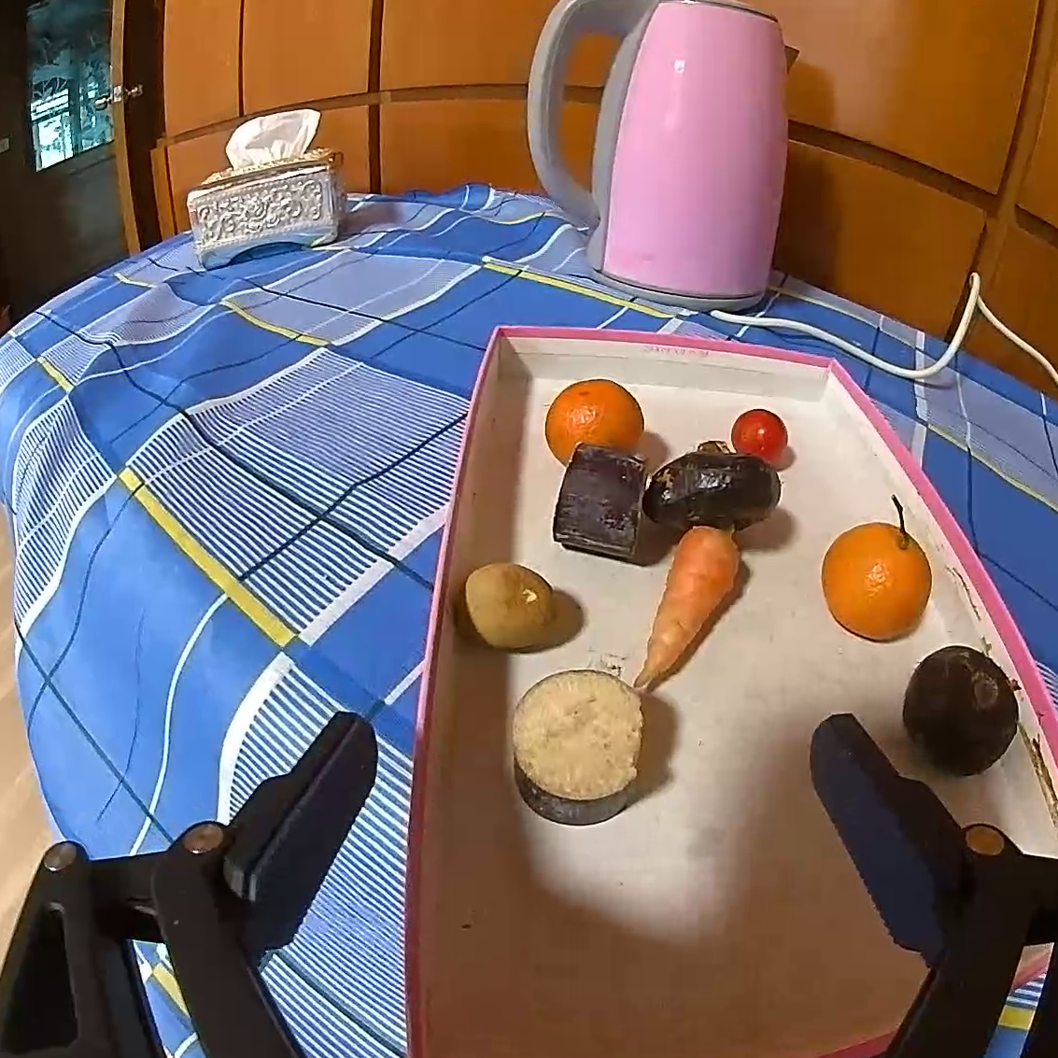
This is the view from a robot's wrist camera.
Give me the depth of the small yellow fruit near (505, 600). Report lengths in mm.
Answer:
The small yellow fruit near (505, 600) lies at roughly 158 mm from the camera.
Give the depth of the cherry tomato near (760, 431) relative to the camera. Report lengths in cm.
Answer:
The cherry tomato near (760, 431) sits 23.8 cm from the camera.
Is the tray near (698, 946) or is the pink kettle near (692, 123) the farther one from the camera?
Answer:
Seen from the camera, of the tray near (698, 946) and the pink kettle near (692, 123) the further one is the pink kettle.
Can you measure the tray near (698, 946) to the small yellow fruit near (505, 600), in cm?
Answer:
Taking depth into account, the tray near (698, 946) and the small yellow fruit near (505, 600) are 10.6 cm apart.
